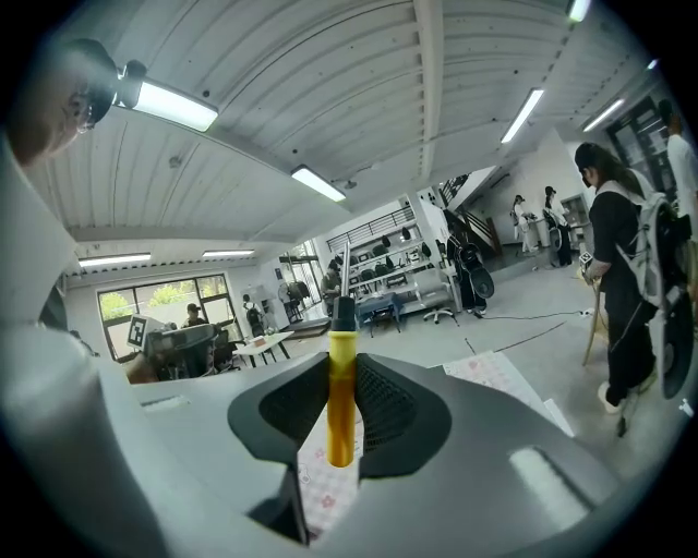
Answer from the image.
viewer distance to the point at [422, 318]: 2.82 metres
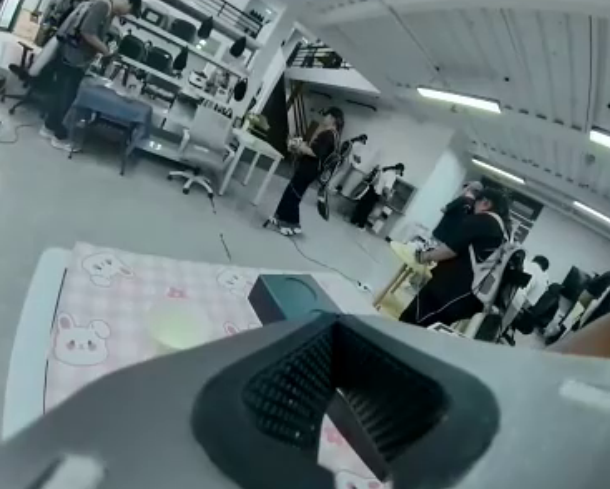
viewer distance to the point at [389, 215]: 4.53 metres
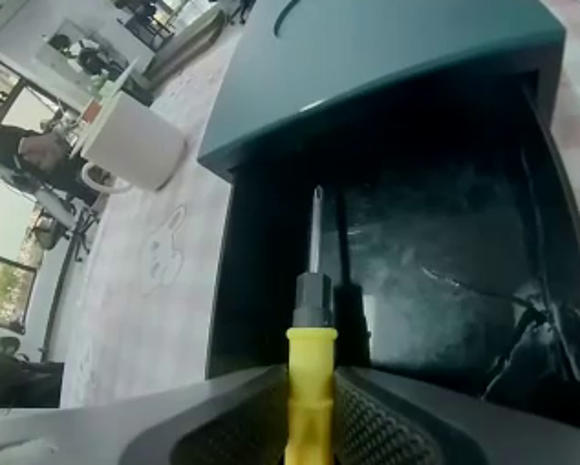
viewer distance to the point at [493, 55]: 0.06 metres
